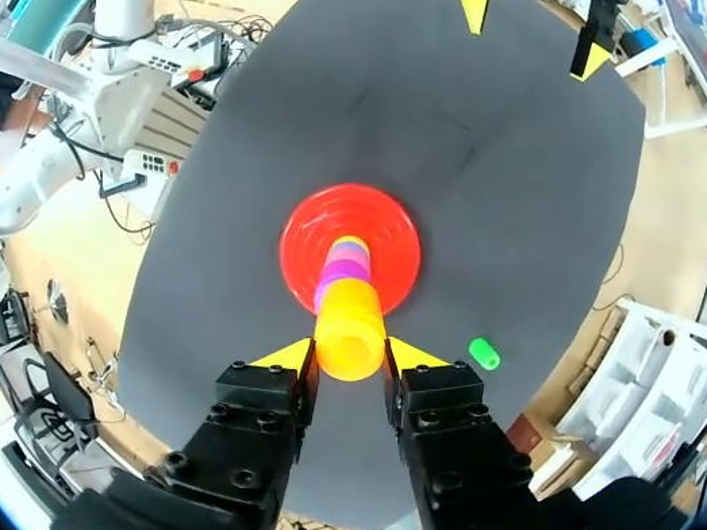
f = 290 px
the orange cylinder @ (350,327) observed depth (centimetres): 12.6
direct distance the orange cylinder @ (350,327)–the surface at (488,58) (centimetres): 41.0
the surface at (479,234) depth value (centimetres): 34.3
the surface at (415,6) / the surface at (479,234) distance (centimetres): 35.6
measured depth of the surface at (440,285) (centimetres): 35.8
